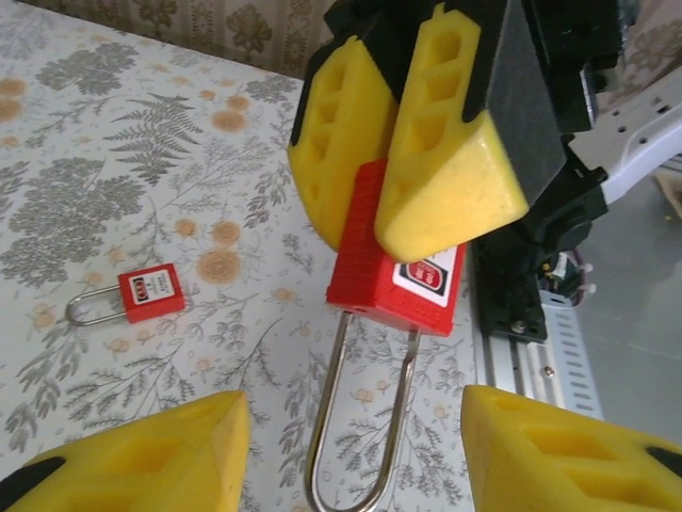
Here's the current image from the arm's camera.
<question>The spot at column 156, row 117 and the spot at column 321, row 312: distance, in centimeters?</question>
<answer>31</answer>
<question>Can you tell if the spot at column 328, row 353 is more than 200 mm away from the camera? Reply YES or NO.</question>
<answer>YES</answer>
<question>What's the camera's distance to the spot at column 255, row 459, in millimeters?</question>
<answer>303</answer>
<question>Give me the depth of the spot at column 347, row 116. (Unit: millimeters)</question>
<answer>126</answer>
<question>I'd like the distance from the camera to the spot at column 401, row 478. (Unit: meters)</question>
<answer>0.32</answer>
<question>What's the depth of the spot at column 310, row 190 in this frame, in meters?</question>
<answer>0.13</answer>
